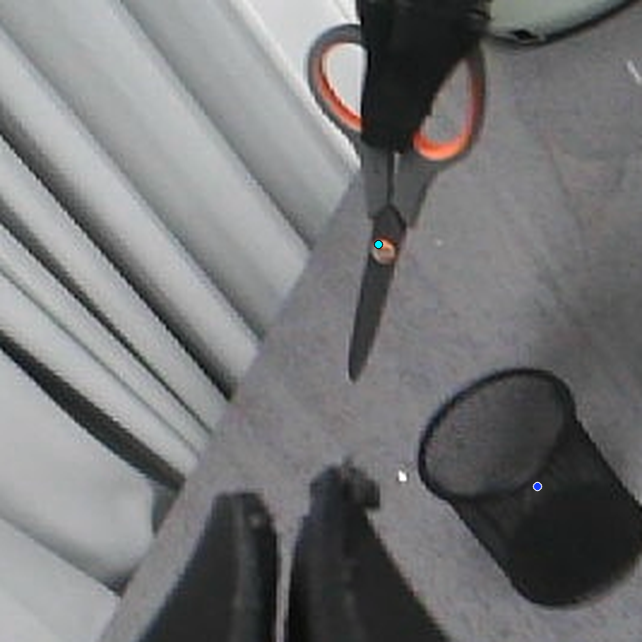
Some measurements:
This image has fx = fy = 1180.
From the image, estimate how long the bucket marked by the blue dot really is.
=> Approximately 0.125 m.
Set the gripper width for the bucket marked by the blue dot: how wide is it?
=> Approximately 0.076 m.
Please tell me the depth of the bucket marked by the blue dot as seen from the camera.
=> Approximately 0.575 m.
